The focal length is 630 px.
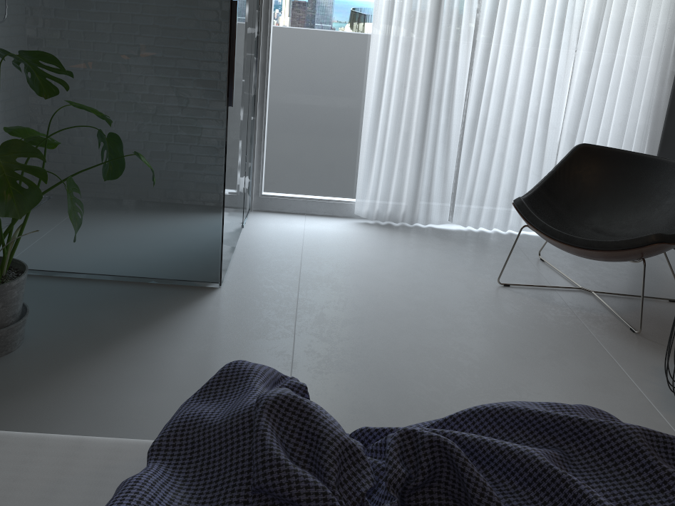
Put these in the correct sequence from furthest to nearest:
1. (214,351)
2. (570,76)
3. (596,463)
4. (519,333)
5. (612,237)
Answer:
(570,76) → (612,237) → (519,333) → (214,351) → (596,463)

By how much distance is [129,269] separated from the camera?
2878 millimetres

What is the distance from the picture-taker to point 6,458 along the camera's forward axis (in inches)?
45.2

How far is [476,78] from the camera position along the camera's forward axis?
3.72 metres

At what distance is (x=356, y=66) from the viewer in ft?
12.4

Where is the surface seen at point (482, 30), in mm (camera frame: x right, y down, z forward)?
(860, -1319, 3637)

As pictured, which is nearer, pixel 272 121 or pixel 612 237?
pixel 612 237

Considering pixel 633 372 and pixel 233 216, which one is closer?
pixel 633 372

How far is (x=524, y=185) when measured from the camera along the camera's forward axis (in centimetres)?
393

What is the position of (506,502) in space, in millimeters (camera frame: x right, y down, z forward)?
(243, 358, 950)

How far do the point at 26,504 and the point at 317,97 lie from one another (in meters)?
3.13

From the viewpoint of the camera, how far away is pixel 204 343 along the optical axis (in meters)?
2.44

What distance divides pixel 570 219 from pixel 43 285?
2.57 m

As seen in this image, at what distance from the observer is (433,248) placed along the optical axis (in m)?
3.66

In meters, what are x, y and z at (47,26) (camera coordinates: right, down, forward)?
(-1.19, -0.93, 2.49)

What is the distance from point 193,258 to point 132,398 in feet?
2.95

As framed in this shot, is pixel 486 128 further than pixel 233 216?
Yes

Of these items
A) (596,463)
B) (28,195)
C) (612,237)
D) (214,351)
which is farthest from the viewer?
(612,237)

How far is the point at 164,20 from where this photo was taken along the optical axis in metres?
2.49

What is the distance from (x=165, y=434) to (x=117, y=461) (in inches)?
6.7

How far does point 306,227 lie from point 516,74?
5.10 feet

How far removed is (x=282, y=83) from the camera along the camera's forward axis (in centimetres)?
381

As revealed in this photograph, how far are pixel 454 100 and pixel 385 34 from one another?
584mm
